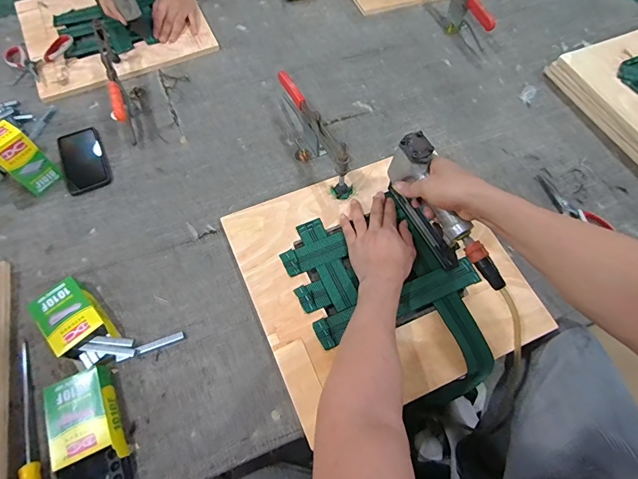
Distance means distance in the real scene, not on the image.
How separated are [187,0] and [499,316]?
1.011 meters

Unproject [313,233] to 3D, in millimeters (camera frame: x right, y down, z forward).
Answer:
(-10, -11, 625)

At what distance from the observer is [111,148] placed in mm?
730

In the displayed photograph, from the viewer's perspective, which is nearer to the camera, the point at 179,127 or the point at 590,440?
the point at 590,440

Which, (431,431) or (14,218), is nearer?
(14,218)

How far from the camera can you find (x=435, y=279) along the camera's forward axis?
590mm

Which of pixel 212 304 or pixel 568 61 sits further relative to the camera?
pixel 568 61

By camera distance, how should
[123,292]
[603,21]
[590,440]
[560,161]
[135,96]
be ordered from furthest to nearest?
[603,21]
[135,96]
[560,161]
[123,292]
[590,440]

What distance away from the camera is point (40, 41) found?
0.865m

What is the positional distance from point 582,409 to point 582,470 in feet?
0.279

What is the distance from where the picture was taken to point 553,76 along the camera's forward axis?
802 mm

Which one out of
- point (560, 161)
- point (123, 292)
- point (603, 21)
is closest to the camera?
point (123, 292)

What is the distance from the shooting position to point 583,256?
0.390 m

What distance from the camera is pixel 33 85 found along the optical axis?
0.812m

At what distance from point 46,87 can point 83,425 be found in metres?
0.737

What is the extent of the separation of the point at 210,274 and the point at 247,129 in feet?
1.097

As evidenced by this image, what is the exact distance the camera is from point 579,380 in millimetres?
542

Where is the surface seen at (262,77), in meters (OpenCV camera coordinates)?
(-0.133, -0.382, 0.832)

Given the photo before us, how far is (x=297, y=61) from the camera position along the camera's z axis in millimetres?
850

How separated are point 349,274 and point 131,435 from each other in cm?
39.6

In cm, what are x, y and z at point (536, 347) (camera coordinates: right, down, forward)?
(37.1, 18.4, 60.2)

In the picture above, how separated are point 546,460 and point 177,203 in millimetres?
725

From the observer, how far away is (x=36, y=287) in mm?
584
